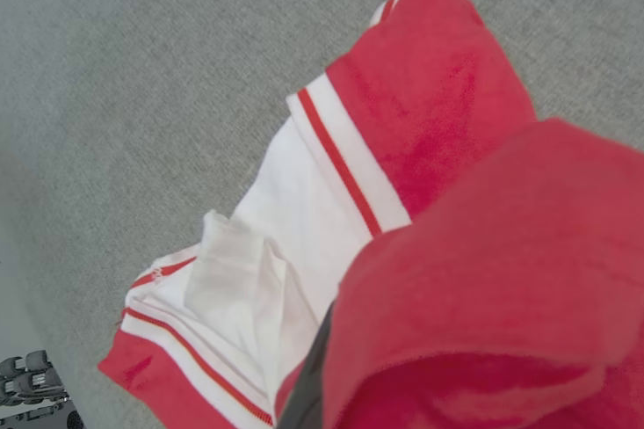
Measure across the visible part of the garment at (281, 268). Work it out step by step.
True size ≈ 18.8 cm
Endpoints: (164, 423), (476, 14)
Size in pixels = sqrt((476 - 164)^2 + (423 - 14)^2) = 514 px
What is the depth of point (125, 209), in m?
0.199
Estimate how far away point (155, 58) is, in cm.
20.0
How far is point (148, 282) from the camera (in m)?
0.173
